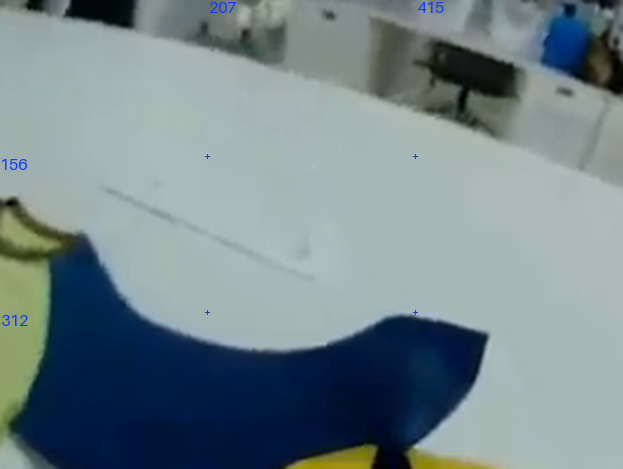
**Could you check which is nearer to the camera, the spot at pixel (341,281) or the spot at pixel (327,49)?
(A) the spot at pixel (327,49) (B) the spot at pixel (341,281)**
B

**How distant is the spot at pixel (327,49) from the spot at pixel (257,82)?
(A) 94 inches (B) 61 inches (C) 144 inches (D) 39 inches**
B

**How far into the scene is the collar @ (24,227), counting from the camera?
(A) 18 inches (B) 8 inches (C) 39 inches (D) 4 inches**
A

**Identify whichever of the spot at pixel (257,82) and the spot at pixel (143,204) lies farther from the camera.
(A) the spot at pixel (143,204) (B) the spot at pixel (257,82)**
B

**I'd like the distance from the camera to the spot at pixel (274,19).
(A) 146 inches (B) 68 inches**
A

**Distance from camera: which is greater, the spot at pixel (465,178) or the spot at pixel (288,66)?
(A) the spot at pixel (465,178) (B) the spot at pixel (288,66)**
B

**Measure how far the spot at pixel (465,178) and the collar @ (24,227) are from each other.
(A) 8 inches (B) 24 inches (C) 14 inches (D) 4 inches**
B

